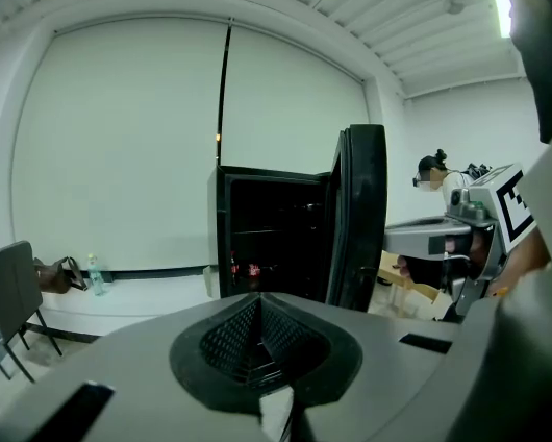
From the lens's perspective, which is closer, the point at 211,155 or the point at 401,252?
the point at 401,252

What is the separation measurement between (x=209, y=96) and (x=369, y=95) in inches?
76.22

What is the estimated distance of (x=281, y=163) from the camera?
1.174m

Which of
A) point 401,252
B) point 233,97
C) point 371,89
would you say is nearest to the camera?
point 401,252

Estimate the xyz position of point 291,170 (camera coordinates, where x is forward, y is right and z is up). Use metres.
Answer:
(1.221, 0.125, 0.401)

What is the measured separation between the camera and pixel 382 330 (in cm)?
5.3

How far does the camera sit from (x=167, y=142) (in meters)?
0.776

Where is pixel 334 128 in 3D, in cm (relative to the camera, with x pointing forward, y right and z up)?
(137.9, 59.1, 88.9)

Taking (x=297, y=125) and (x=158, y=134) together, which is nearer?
(x=158, y=134)

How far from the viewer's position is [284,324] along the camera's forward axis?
8.0 centimetres

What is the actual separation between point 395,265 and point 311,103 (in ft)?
5.171

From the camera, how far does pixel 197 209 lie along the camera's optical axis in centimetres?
93.1

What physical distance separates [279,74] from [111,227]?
1.730 m

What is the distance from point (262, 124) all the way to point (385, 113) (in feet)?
5.435

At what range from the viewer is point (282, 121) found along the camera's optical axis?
1128 mm

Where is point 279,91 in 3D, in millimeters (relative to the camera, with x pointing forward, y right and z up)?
(1076, 57, 1063)

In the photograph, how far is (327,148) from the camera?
4.460 feet

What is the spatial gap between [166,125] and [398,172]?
2.441 m

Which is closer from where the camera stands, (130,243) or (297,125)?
(130,243)

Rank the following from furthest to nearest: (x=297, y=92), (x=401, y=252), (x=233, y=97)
(x=297, y=92) > (x=233, y=97) > (x=401, y=252)

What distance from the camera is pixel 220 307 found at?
0.080 metres

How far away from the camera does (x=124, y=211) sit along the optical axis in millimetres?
713

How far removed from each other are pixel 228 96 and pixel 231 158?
477 millimetres
